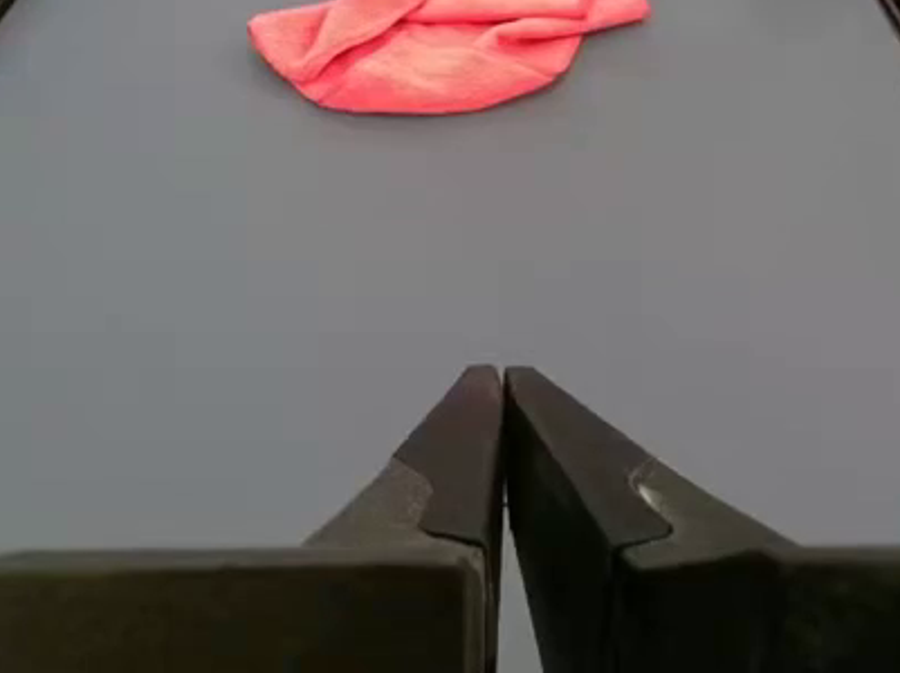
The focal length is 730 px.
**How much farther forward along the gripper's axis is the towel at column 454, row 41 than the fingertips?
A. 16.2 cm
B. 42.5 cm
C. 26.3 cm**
B.

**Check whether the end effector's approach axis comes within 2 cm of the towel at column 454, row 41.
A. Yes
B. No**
B.

